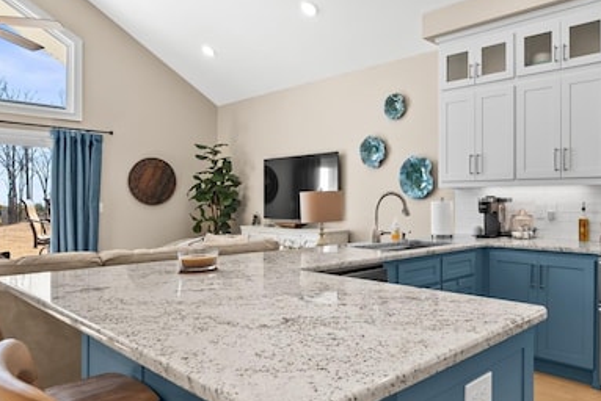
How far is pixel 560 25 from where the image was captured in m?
3.48

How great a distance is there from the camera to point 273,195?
6.50m

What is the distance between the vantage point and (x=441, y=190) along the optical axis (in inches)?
180

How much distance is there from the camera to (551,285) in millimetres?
3201

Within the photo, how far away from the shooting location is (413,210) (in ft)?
15.7

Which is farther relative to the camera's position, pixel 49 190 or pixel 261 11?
pixel 49 190

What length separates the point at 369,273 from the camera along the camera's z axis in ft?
9.22

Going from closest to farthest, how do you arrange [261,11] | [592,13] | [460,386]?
[460,386] → [592,13] → [261,11]

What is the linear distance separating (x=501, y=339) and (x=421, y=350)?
258 millimetres

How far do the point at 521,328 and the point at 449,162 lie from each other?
317 cm

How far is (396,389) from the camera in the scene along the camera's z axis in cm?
83

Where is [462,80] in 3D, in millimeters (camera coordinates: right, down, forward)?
(1380, -1016, 4090)

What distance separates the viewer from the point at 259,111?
22.6 ft

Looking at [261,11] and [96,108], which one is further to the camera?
[96,108]

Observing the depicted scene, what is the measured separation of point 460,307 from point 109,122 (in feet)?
20.6

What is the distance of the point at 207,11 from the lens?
5796 mm

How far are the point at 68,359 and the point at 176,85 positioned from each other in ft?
16.9

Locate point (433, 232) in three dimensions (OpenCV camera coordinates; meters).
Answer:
(1.16, 0.28, 4.14)

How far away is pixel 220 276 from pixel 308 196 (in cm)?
137

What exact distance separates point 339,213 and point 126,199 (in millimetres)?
4270

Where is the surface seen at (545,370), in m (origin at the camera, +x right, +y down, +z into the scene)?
(1.77, 1.23, 3.34)

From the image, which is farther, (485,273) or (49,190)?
(49,190)

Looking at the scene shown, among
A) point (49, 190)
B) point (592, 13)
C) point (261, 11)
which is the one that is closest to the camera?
point (592, 13)
